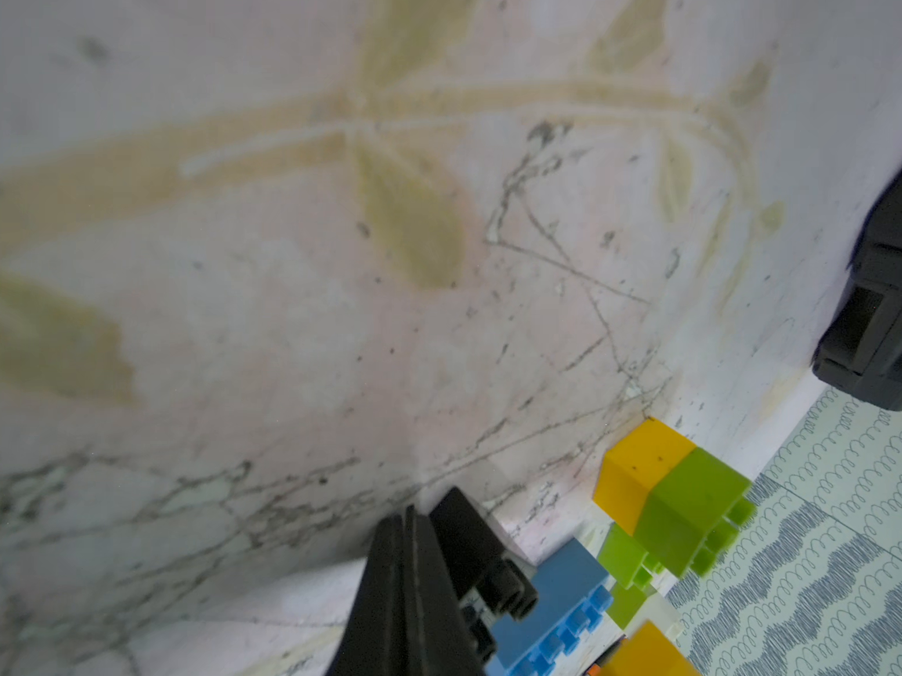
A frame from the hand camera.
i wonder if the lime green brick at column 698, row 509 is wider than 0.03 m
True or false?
True.
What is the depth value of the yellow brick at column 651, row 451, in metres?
0.158 m.
